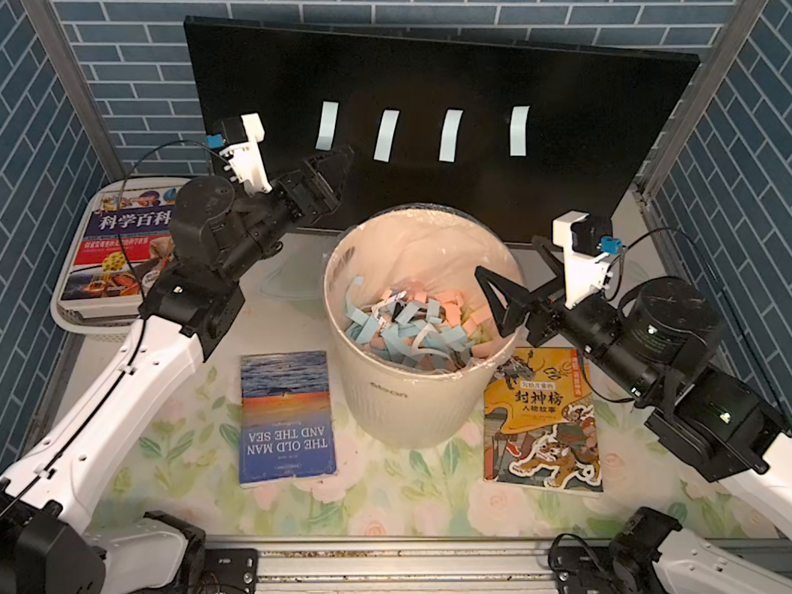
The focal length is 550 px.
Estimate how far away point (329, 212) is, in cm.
59.8
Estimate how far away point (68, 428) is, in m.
0.44
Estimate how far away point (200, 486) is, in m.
0.83
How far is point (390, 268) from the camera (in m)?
0.86
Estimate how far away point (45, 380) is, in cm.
97.1
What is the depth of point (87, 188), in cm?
111.7
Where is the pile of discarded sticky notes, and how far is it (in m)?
(413, 328), 0.857 m
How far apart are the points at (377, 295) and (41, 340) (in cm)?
58.5
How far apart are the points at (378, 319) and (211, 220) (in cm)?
41.8
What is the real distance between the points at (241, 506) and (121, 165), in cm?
75.8
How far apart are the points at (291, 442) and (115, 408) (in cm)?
44.6
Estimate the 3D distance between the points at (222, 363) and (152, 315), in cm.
44.9
